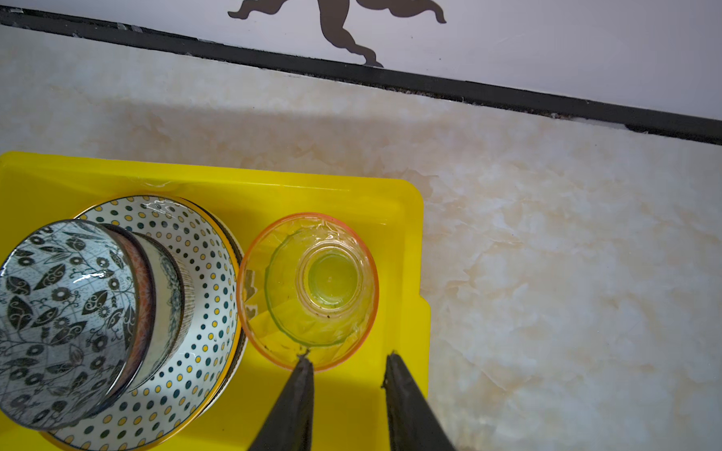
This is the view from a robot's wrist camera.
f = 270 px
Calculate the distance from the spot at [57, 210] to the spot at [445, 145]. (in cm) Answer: 38.7cm.
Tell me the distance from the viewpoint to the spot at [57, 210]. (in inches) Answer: 9.2in.
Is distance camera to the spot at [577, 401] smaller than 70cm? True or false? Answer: True.
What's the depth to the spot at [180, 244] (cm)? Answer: 26.3cm.
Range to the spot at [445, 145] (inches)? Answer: 12.1in.
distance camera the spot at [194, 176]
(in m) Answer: 0.206m.
